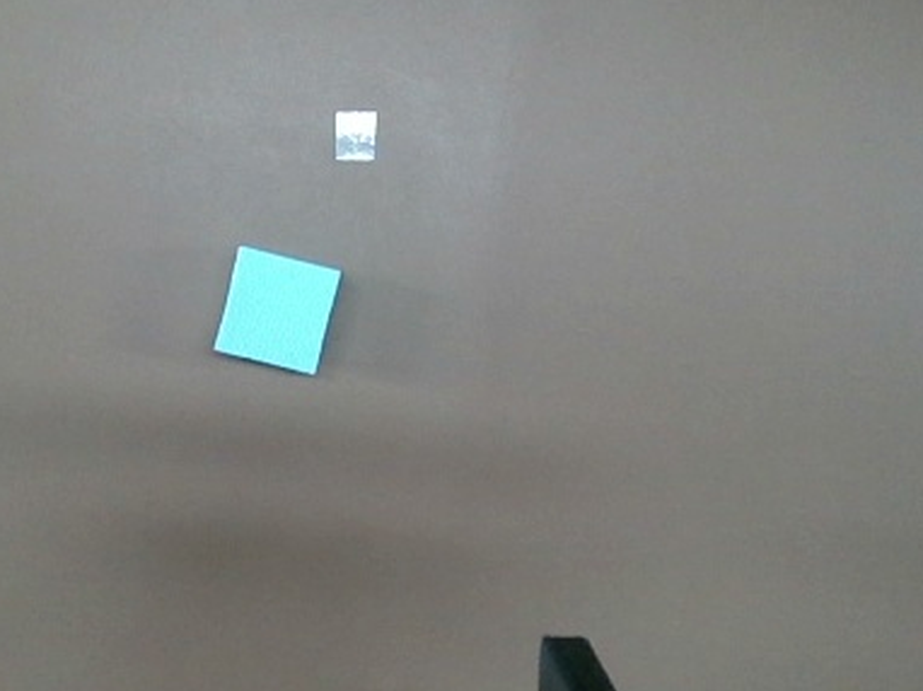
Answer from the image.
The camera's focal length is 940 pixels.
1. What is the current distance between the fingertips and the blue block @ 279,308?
~369 mm
